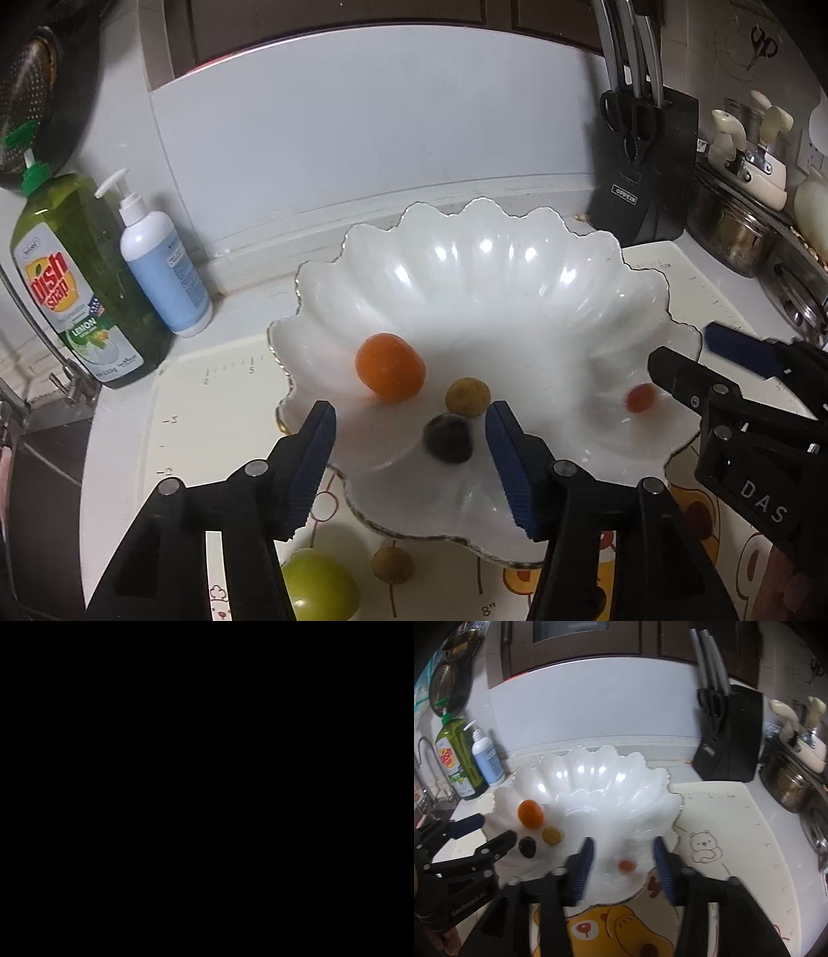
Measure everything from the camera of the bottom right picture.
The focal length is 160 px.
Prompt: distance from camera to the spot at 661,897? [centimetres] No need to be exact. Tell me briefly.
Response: Approximately 17 cm.

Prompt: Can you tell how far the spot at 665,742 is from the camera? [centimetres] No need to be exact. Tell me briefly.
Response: Its depth is about 37 cm.

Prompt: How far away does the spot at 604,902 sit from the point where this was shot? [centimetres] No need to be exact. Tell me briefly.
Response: Roughly 11 cm from the viewpoint.

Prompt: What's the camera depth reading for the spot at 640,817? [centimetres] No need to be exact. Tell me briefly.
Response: Depth: 24 cm.

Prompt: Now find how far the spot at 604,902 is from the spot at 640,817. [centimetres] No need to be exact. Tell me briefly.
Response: Roughly 14 cm in a straight line.

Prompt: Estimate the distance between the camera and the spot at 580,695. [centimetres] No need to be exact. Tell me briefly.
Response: Somewhere near 28 cm.

